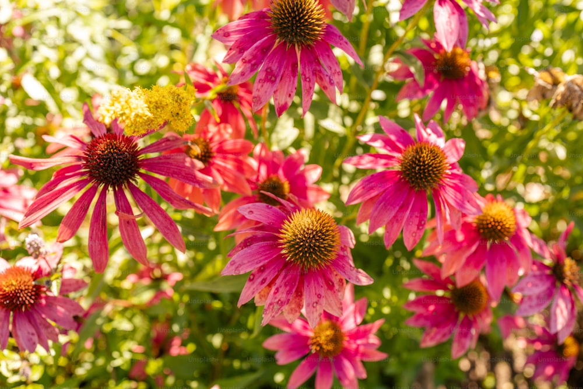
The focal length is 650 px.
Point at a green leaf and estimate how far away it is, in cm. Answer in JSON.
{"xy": [220, 284], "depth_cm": 35.2}
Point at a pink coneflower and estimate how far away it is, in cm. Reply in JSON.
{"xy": [116, 177], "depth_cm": 31.7}
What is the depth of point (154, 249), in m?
0.450
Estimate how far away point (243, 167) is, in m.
0.346
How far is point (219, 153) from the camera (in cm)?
34.9
